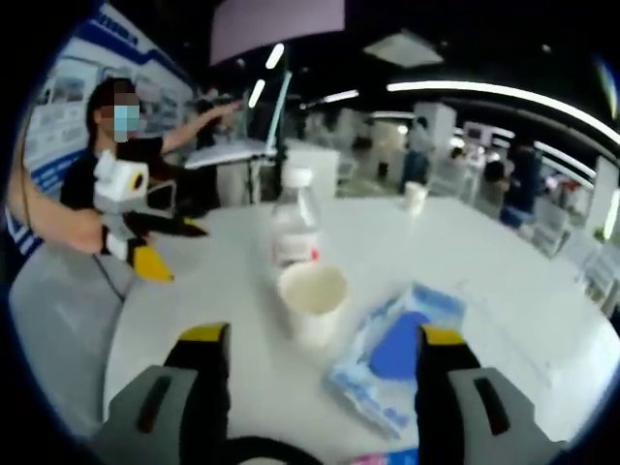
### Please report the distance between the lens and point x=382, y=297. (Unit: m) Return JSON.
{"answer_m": 0.290}

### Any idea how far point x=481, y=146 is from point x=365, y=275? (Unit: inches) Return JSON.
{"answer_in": 132.2}

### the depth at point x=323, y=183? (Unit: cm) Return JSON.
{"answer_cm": 206.0}

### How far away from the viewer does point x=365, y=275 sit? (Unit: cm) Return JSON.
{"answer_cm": 33.5}

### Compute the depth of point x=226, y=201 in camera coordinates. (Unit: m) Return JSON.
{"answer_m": 1.763}

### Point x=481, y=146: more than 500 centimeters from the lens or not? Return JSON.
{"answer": false}

